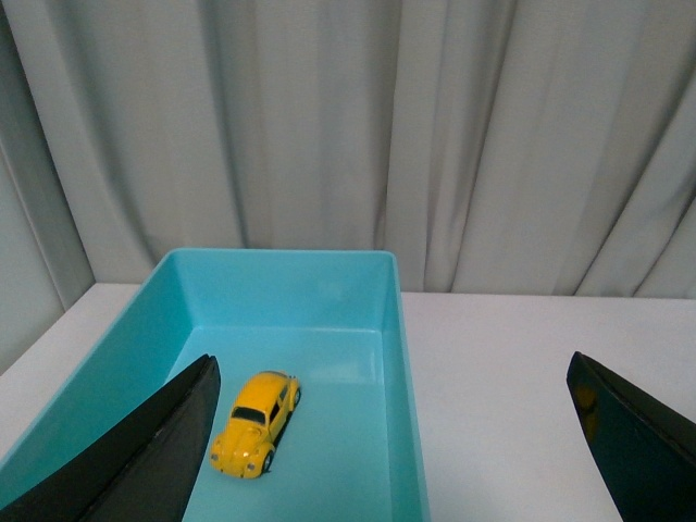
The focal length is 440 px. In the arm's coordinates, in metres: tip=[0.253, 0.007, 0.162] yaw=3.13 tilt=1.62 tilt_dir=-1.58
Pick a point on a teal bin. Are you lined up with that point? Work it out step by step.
Teal bin: at (353, 423)
Spot straight below the gripper: below the picture
Offset right in the picture ~ 0.002 m
Offset up in the picture ~ 0.197 m
Picture right, in the arm's axes = (cos(yaw), sin(yaw)) = (cos(3.13), sin(3.13)) = (-1.000, 0.012)
Picture up, in the arm's axes = (-sin(yaw), cos(yaw)) = (-0.012, -1.000)
Move = offset right * picture right + offset up * picture up = 0.002 * (-1.000, 0.012) + 0.197 * (-0.012, -1.000) = (-0.004, -0.197) m
Goal = tip + move = (0.253, 0.007) + (-0.004, -0.197) = (0.249, -0.190) m
Length of the move = sqrt((-0.004)**2 + (-0.197)**2) = 0.197 m
Lined up (within 0.02 m)? 0.197 >= 0.02, so no
